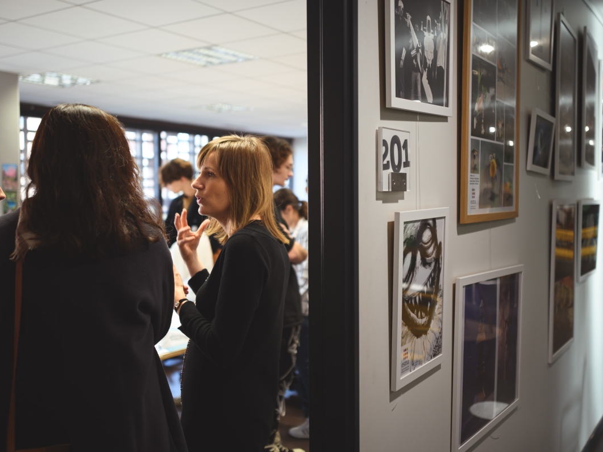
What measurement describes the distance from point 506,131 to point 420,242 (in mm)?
803

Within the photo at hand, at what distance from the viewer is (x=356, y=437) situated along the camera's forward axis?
1303 mm

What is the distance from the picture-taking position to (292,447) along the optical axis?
124 inches

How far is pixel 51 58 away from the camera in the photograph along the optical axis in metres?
5.41

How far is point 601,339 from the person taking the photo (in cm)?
382

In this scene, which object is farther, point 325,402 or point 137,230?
point 325,402

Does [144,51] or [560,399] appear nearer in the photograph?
[560,399]

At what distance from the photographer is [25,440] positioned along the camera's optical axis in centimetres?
102

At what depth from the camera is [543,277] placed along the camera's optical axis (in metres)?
2.57

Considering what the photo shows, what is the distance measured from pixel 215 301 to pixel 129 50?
13.8ft

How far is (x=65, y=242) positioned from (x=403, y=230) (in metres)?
0.82

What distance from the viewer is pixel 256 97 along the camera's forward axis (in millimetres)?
7934

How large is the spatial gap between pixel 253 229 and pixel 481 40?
3.26 ft

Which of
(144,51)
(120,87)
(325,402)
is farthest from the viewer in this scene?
(120,87)

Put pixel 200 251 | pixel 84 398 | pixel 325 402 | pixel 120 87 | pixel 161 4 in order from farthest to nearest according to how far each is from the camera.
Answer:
pixel 120 87 → pixel 161 4 → pixel 200 251 → pixel 325 402 → pixel 84 398

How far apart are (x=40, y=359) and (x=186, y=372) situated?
2.04 feet

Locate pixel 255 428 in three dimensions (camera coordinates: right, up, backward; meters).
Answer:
(-0.13, -0.57, -1.55)

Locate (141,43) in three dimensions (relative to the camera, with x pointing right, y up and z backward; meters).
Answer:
(-1.43, 1.62, -4.86)

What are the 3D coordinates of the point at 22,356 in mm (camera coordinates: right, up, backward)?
(-511, -238, -997)

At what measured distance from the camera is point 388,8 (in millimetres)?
1350

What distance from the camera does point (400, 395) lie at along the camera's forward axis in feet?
4.92

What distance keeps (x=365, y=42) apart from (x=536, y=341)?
175cm

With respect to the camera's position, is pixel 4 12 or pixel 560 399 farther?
pixel 4 12
